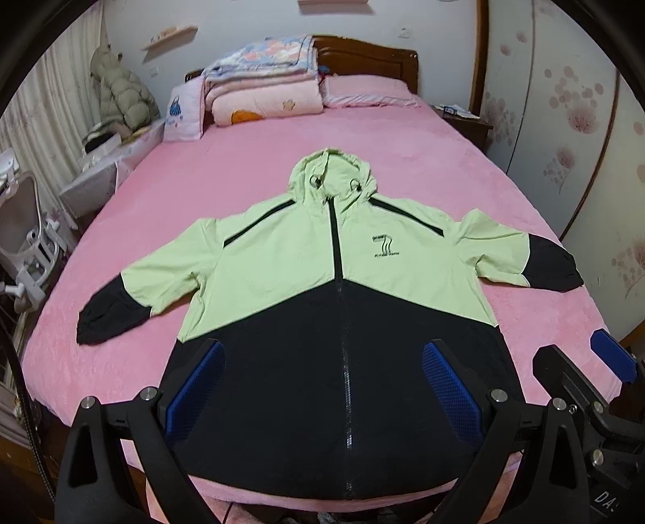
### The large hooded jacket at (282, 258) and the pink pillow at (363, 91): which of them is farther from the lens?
the pink pillow

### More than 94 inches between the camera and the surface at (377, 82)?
no

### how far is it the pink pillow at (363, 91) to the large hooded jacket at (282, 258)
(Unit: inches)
around 54.3 inches

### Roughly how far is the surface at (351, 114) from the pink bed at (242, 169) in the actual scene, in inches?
around 29.6 inches

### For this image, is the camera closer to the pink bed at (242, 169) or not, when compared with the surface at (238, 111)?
yes

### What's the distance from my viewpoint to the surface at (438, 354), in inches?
around 3.7 inches

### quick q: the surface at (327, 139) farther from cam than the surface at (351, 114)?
no

